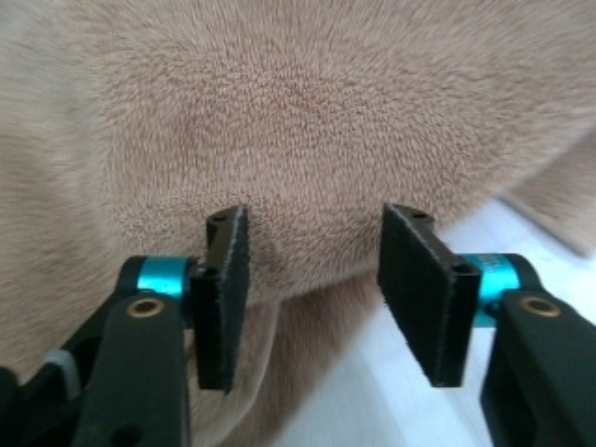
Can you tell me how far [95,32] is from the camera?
0.519 feet

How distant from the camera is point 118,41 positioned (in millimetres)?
158

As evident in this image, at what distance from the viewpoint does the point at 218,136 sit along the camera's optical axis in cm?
14.9

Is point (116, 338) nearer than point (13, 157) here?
Yes

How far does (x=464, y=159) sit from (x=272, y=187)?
0.064m

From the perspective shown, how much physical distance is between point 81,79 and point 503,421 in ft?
0.583

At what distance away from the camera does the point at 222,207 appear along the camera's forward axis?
138 mm

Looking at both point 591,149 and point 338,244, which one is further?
point 591,149

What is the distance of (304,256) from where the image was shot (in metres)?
0.135

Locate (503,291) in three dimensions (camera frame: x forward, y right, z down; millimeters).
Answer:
(75, 37, 12)

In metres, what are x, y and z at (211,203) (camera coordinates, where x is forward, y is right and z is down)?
(0.139, -0.030, -0.007)

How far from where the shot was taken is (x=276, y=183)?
5.54 inches

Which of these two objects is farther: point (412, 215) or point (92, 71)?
point (92, 71)

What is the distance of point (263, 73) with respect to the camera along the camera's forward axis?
0.154 metres

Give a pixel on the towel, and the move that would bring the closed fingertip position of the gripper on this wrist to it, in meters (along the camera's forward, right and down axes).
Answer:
(298,103), offset (0.037, -0.002, -0.051)

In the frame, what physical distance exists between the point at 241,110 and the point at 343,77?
0.040 metres

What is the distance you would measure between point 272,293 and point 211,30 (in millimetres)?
108

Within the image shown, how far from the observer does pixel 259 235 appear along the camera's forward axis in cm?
13.6
